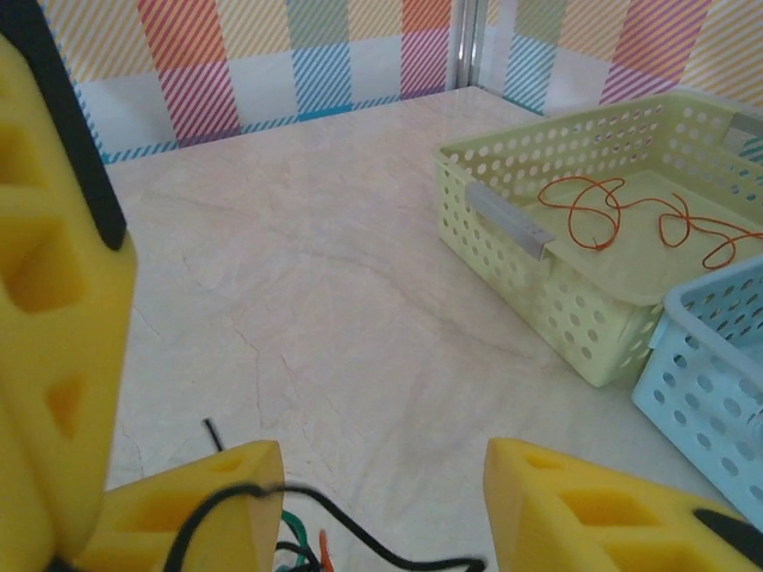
1. Which horizontal direction in the frame should the gripper slide to get away from the blue basket near 715,393?
Left.
2. Please state how far the blue basket near 715,393 has to travel left/right, up/down and forward/back, in directions relative to the camera, to get to the yellow-green basket near 525,240. Roughly is fine.
71 mm to the left / 79 mm up / 62 mm forward.
